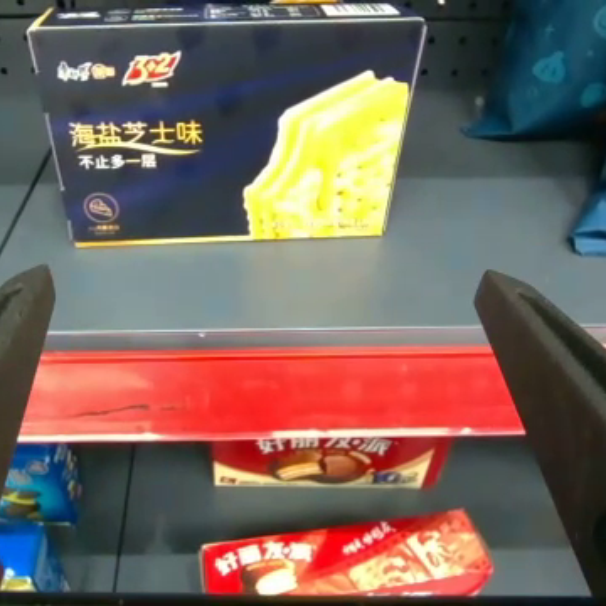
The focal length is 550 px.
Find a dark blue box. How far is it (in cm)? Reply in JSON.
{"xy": [224, 125], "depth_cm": 24.0}
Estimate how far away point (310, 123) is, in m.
0.24
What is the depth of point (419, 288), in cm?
25.0
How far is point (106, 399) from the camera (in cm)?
23.4
